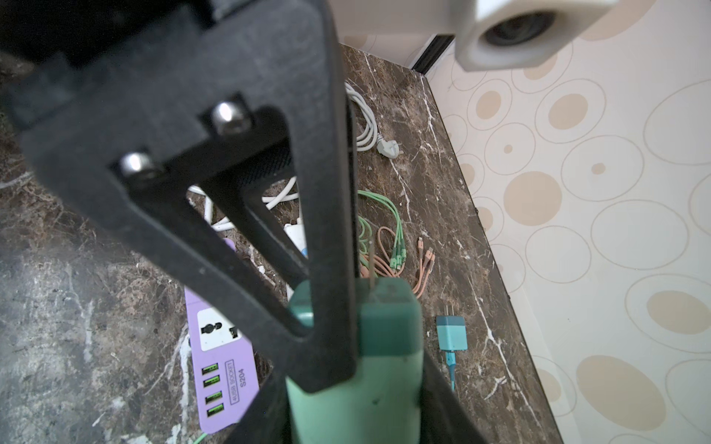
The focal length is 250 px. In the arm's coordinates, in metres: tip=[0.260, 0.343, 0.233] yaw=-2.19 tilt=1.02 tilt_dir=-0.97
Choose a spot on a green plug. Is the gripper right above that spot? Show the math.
Green plug: pixel (354, 384)
Where the gripper would land: (352, 362)
Offset right in the image ~ -0.012 m
Offset up in the image ~ -0.005 m
Image right, in the arm's axes = (cos(yaw), sin(yaw)) = (cos(-2.19), sin(-2.19)) = (-0.580, -0.814)
Image up, in the arm's axes = (-sin(yaw), cos(yaw)) = (0.814, -0.580)
Move = offset right * image right + offset up * image up = -0.012 * (-0.580, -0.814) + (-0.005) * (0.814, -0.580) = (0.003, 0.013) m
Goal = tip + move = (0.260, 0.343) + (0.003, 0.013) = (0.263, 0.356) m
Length of the move = sqrt(0.003**2 + 0.013**2) = 0.013 m
Lined up (within 0.02 m)? 0.013 < 0.02, so yes
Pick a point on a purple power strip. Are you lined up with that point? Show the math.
Purple power strip: pixel (220, 361)
Where the gripper would land: (352, 362)
Offset right in the image ~ -0.033 m
Offset up in the image ~ -0.004 m
Image right, in the arm's axes = (cos(yaw), sin(yaw)) = (cos(-2.19), sin(-2.19)) = (-0.580, -0.814)
Image up, in the arm's axes = (-sin(yaw), cos(yaw)) = (0.814, -0.580)
Move = offset right * image right + offset up * image up = -0.033 * (-0.580, -0.814) + (-0.004) * (0.814, -0.580) = (0.016, 0.029) m
Goal = tip + move = (0.260, 0.343) + (0.016, 0.029) = (0.276, 0.372) m
Length of the move = sqrt(0.016**2 + 0.029**2) = 0.033 m
Lined up (within 0.02 m)? 0.033 >= 0.02, so no
